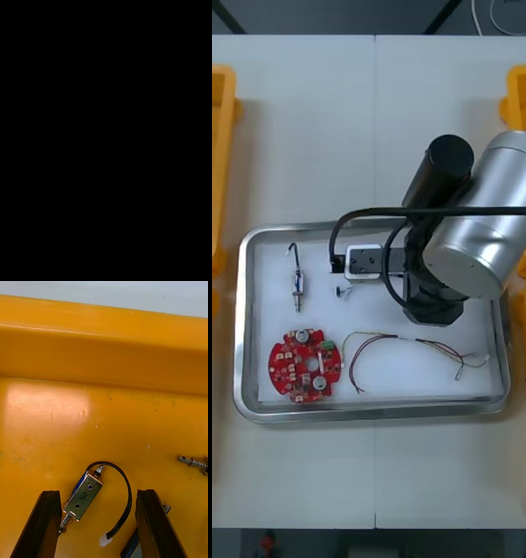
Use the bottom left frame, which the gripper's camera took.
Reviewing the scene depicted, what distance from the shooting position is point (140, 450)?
0.443 feet

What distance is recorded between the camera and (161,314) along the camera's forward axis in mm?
74

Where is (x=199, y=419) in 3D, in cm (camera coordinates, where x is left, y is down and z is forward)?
(-8.1, 0.4, 13.9)

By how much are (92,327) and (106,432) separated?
0.081 meters

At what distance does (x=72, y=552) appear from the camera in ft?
0.416

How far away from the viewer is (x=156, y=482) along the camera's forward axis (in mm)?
133

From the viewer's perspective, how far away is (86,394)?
0.138 meters

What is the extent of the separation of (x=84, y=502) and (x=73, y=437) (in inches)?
1.86

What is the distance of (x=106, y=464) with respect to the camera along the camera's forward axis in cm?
13.2

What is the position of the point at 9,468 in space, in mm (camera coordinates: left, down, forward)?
(70, 41, 130)

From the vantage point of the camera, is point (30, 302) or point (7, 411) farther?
point (7, 411)

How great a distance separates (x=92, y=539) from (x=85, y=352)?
13.3cm

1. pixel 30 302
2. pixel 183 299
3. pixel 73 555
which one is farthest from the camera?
pixel 183 299

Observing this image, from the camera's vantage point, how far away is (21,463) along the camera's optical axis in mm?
131

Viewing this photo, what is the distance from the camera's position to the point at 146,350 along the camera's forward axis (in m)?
0.079

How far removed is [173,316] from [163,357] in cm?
1.8

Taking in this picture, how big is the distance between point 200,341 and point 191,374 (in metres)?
0.030

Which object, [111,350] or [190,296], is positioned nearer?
[111,350]

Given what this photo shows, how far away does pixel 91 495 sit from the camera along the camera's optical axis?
0.117 metres

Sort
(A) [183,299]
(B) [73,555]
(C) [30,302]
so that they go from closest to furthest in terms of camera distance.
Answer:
(C) [30,302]
(B) [73,555]
(A) [183,299]

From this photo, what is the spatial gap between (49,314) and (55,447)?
93mm

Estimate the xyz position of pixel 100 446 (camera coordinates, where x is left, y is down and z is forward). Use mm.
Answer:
(0, 25, 134)
